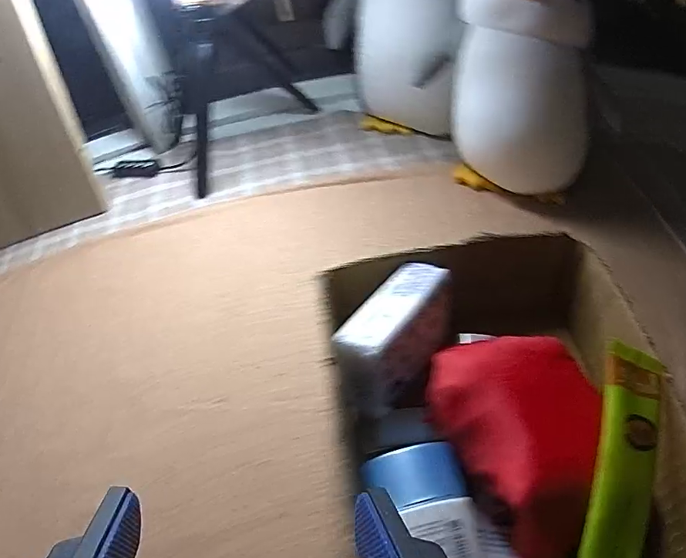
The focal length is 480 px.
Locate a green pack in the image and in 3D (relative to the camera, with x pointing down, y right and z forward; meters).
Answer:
[623, 481], at (0.078, 0.129, 0.171)

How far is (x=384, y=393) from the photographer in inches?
9.26

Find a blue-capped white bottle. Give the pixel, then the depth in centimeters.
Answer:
(435, 495), 18.9 centimeters

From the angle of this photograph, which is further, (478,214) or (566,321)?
(478,214)

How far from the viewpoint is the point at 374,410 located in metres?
0.242

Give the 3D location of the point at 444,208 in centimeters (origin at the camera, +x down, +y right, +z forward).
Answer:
(-6.1, 8.7, 39.7)

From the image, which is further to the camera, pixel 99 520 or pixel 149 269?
pixel 149 269

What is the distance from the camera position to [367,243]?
0.375 m

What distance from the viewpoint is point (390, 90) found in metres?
0.457

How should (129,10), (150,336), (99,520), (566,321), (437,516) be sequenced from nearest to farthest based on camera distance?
(99,520)
(437,516)
(566,321)
(150,336)
(129,10)

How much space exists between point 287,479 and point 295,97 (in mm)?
428

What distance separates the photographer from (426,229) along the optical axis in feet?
1.249

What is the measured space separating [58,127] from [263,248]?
0.255m

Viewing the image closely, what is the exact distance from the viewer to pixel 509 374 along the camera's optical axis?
219 mm

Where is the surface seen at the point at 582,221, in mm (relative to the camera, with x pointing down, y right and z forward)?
(-58, 209, 377)

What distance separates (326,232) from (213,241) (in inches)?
3.83

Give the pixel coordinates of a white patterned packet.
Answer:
[394, 321]

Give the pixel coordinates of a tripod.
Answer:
(205, 93)

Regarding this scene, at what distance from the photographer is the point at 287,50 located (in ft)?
1.834

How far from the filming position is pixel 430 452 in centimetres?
20.5

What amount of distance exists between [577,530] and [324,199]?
1.076 ft
